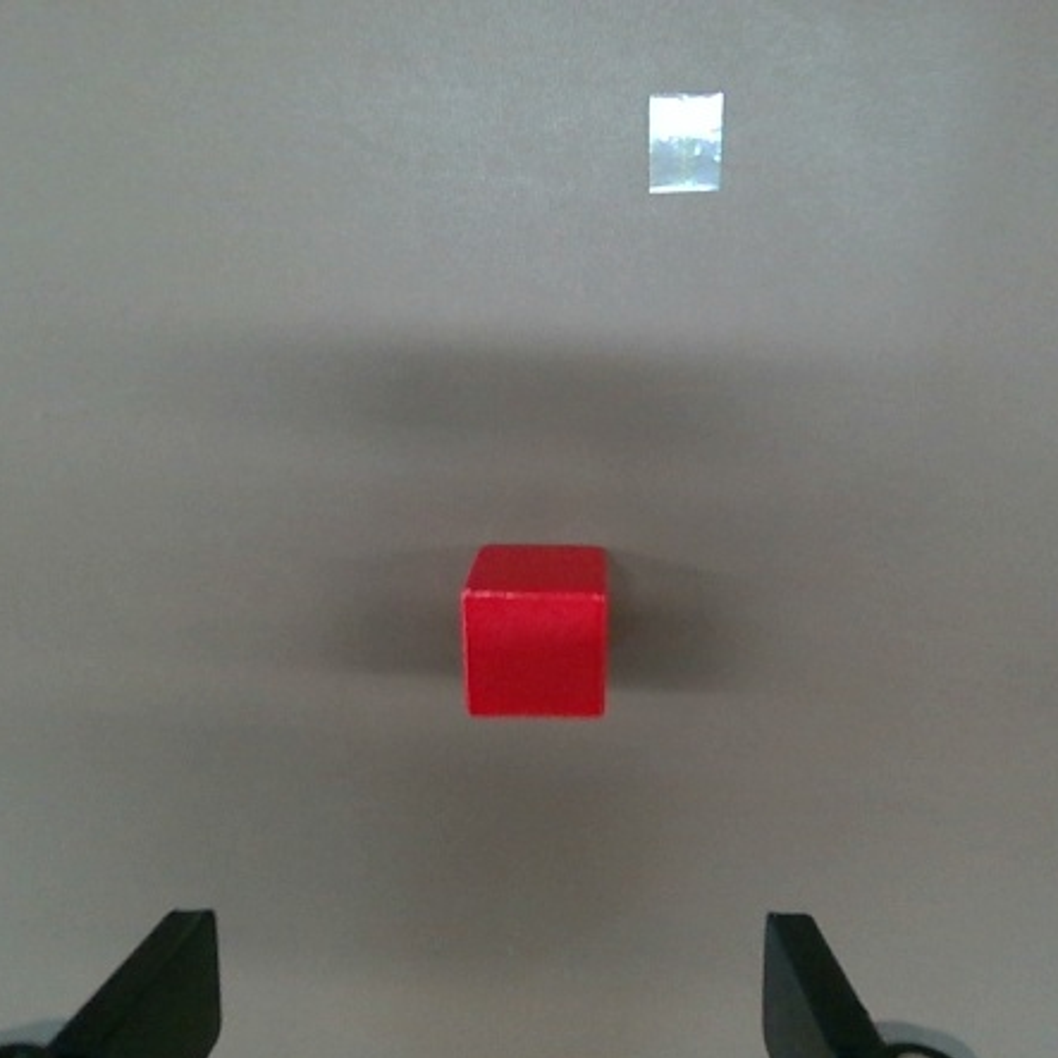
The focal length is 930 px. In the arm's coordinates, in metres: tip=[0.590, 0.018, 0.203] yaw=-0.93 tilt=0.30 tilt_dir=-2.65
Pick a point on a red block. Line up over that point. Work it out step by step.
Red block: at (536, 598)
Where the gripper would land: (540, 591)
Error right in the picture ≈ -0.002 m
Error up in the picture ≈ -0.001 m
Picture right, in the arm's axes = (cos(yaw), sin(yaw)) = (cos(-0.93), sin(-0.93)) = (0.598, -0.802)
Picture up, in the arm's axes = (-sin(yaw), cos(yaw)) = (0.802, 0.598)
Move = error right × picture right + error up × picture up = -0.002 × (0.598, -0.802) + (-0.001) × (0.802, 0.598) = (-0.002, 0.001) m
New position = tip + move = (0.590, 0.018) + (-0.002, 0.001) = (0.588, 0.019) m
Length of the move = √((-0.002)² + 0.001²) = 0.002 m
Lined up already (within 0.02 m)? 0.002 < 0.02, so yes
